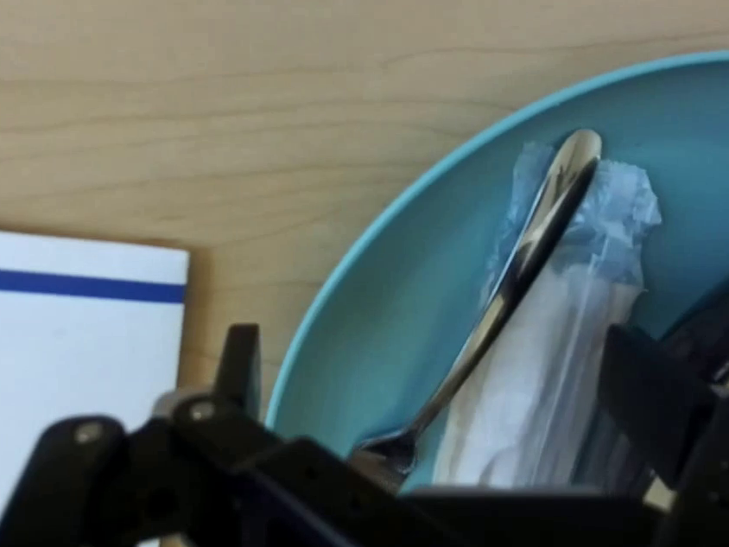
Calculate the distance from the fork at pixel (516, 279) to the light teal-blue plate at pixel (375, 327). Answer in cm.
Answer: Somewhere around 4 cm.
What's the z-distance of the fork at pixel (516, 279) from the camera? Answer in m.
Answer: 0.19 m, roughly.
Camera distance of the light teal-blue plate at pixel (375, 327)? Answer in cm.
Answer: Looks like 20 cm.
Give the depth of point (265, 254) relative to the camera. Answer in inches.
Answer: Point (265, 254) sits about 7 in away.
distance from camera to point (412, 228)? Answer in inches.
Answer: Approximately 7 in.
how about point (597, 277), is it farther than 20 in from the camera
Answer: no
